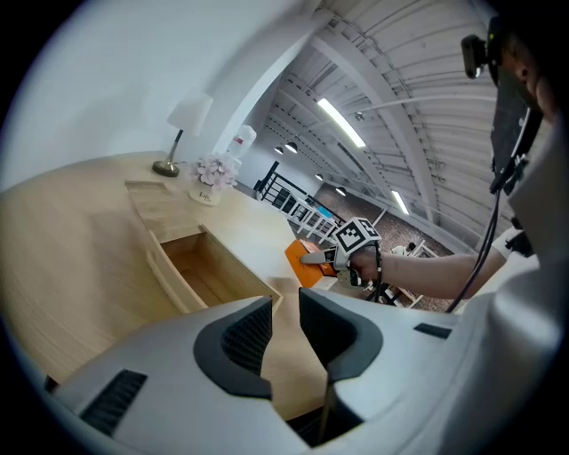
Q1. Let me check the distance from the pack at pixel x=302, y=264 to pixel x=400, y=167. Tell me briefly.
A1. Straight-line distance, the pack at pixel x=302, y=264 to pixel x=400, y=167: 389 centimeters.

Q2. Estimate the true distance between pixel x=390, y=257 and pixel x=280, y=203. Use a full sentence.
A2. In the real scene, pixel x=390, y=257 and pixel x=280, y=203 are separated by 382 centimeters, point to point.

Q3. Tell me the distance from the viewpoint to the box at pixel x=170, y=267. Use a full sentence.
A3. The box at pixel x=170, y=267 is at a depth of 14 centimeters.

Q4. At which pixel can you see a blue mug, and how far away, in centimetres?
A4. I can't answer that: there isn't a blue mug in the photo.

